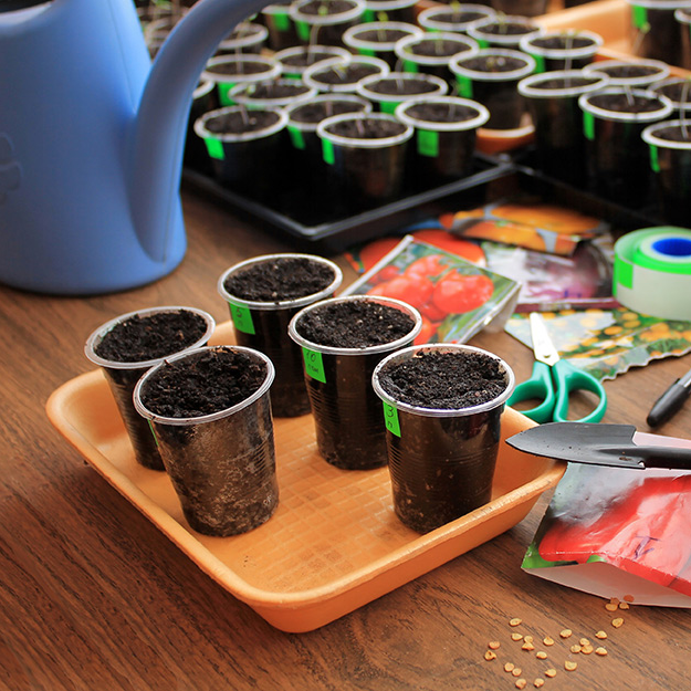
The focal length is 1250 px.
| the orange plastic tray near (x=310, y=516) end-to-end length (m) | 0.246 |
| the black plastic pot near (x=216, y=441) depth (from camera) (m) | 0.608 |
| the plastic cup with soil near (x=442, y=429) len (m) | 0.093 |
